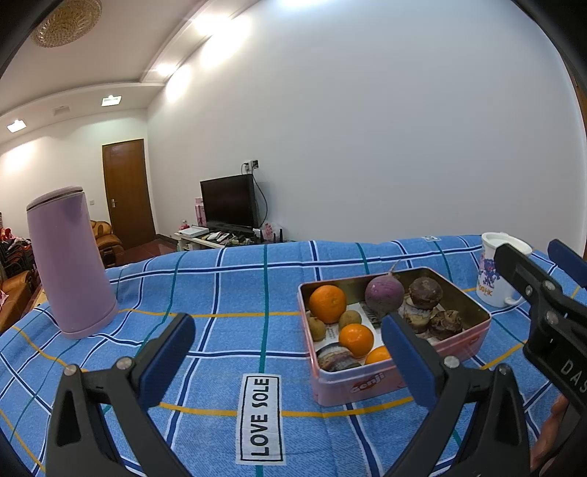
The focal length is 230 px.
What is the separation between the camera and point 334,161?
4.377 ft

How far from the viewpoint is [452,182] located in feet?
2.99

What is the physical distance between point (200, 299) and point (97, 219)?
4.28 m

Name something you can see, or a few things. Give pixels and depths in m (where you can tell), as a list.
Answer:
- pink tin box (371, 382): 0.149 m
- white mug (492, 273)
- purple round root (384, 295): 0.250 m
- tall lilac flask (70, 264)

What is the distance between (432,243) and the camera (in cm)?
34.6

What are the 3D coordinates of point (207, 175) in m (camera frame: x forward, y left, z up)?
(2.267, 0.873, 0.830)

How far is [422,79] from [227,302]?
140.1 cm

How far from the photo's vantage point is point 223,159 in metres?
2.02

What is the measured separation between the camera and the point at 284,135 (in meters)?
1.51

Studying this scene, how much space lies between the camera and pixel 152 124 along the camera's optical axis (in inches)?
122.50

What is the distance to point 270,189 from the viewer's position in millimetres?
1745

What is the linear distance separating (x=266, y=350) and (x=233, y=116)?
6.956 ft

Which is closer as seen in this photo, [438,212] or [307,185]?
[438,212]

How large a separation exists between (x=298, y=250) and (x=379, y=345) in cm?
19.8

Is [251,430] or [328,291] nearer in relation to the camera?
[251,430]

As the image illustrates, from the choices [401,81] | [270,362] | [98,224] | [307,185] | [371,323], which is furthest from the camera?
[98,224]

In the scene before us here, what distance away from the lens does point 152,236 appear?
388.9cm

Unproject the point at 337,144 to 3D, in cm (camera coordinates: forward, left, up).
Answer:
(128.1, -31.9, 67.4)
